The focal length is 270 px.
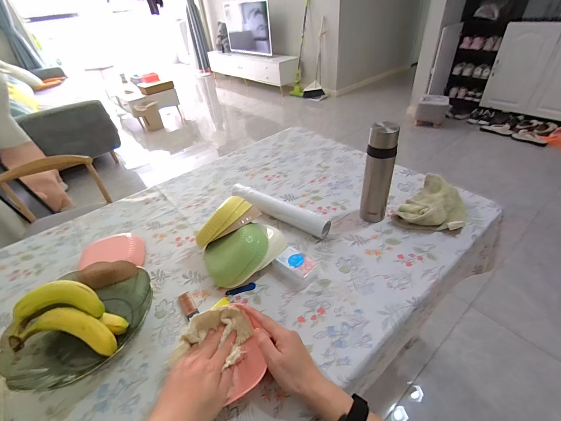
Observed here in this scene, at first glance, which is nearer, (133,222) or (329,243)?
(329,243)

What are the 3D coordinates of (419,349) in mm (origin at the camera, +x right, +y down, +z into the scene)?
(579, 577, 1135)

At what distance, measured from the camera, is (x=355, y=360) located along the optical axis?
443 millimetres

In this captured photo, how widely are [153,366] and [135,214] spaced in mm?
474

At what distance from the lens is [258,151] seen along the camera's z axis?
1054 mm

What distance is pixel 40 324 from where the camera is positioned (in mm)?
465

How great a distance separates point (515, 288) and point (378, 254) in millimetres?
1062

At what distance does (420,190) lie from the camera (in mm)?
758

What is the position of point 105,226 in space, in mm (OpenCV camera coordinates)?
(-500, 47, 782)

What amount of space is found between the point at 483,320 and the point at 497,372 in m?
0.260

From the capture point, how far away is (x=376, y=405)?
1031 mm

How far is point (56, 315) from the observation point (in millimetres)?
470

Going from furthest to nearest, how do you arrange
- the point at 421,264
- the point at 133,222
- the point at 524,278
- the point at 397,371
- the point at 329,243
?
the point at 524,278 > the point at 397,371 > the point at 133,222 > the point at 329,243 > the point at 421,264

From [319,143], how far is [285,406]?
87.9 cm

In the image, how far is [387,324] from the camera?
48.5cm

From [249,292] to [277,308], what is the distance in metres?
0.071

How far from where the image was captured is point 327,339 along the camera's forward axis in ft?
1.553

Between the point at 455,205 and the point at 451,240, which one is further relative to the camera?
the point at 455,205

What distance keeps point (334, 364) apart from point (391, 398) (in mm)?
828

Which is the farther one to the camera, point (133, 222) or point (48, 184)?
point (48, 184)

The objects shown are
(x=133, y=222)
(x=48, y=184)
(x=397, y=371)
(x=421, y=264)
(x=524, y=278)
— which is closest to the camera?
(x=421, y=264)

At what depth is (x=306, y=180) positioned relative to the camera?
34.90 inches

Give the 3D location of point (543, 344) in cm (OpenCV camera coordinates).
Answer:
(110.5, 56.1, 114.4)
